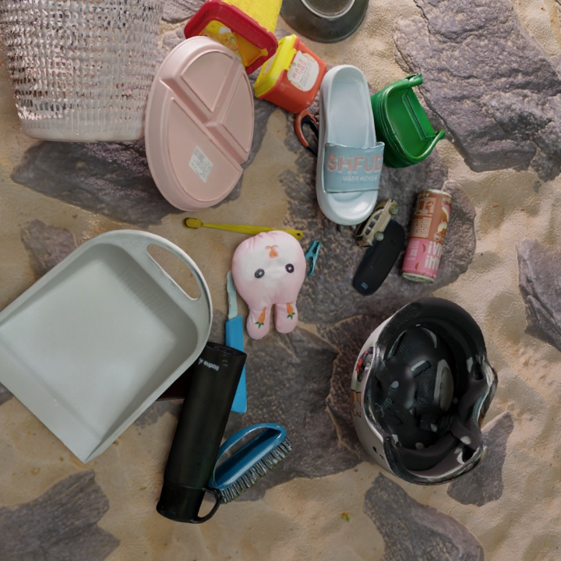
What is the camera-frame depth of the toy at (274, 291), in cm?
105.8
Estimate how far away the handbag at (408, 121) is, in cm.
114.2
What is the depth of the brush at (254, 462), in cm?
104.1
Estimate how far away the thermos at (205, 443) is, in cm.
99.1
